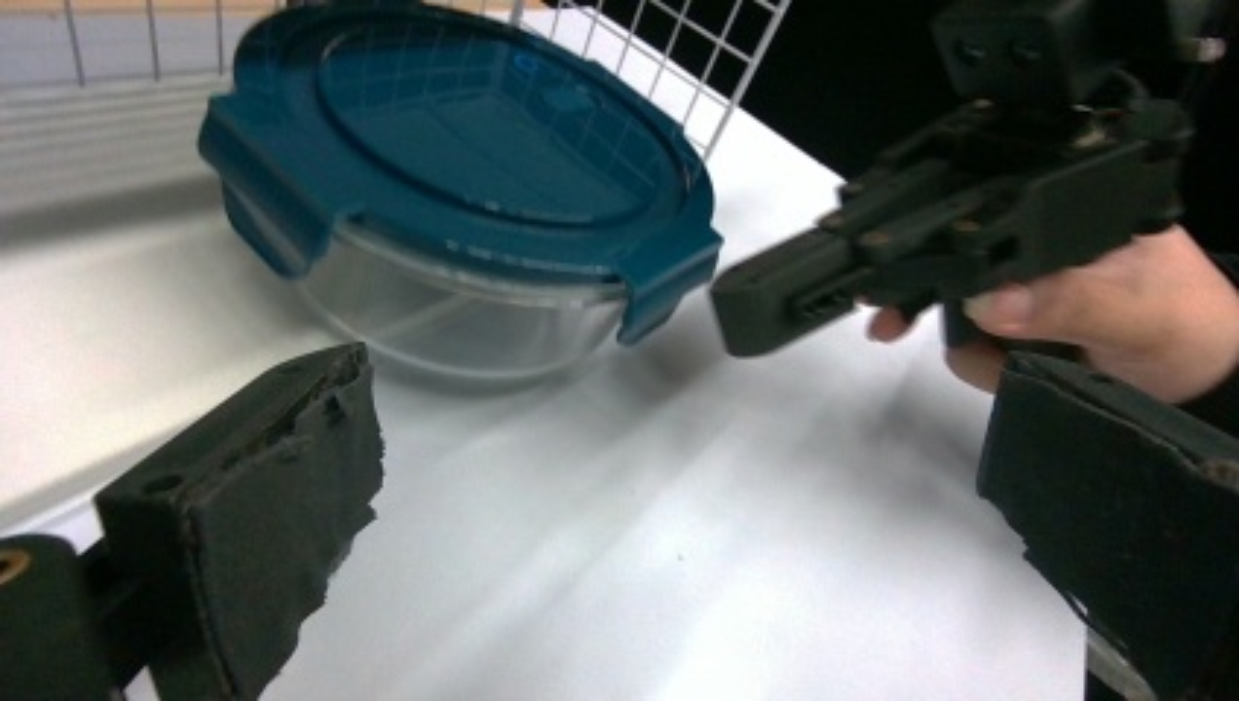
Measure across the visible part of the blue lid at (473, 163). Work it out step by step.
True size ≈ 15.8 cm
Opposite edges: (207, 112), (712, 209)
Size in the image = sqrt((712 - 207)^2 + (209 - 112)^2) = 514 px
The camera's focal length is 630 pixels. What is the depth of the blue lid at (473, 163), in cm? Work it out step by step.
Depth = focal length * true size / size in the image = 630 * 15.8 / 514 = 19.4 cm
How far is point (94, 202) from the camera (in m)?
0.202
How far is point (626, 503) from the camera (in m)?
0.217
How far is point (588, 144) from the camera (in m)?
0.236
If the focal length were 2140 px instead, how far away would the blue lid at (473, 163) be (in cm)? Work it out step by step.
Depth = focal length * true size / size in the image = 2140 * 15.8 / 514 = 65.8 cm
